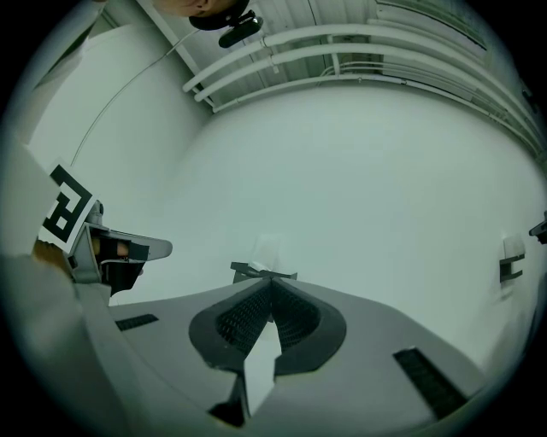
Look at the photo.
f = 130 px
Please give distance of pixel (254, 102) from pixel (233, 103).
(A) 202.9 centimeters (B) 44.4 centimeters (C) 95.0 centimeters (D) 20.8 centimeters
D
Please give distance of pixel (173, 237) from pixel (225, 261).
(A) 9.4 centimeters (B) 41.1 centimeters (C) 25.2 centimeters (D) 15.4 centimeters
B
Please give distance of pixel (285, 175) from pixel (297, 269).
(A) 7.4 centimeters (B) 36.2 centimeters (C) 12.6 centimeters (D) 21.4 centimeters
B
quick q: pixel (254, 102) under 200 centimeters from the cam?
(A) No (B) Yes
B
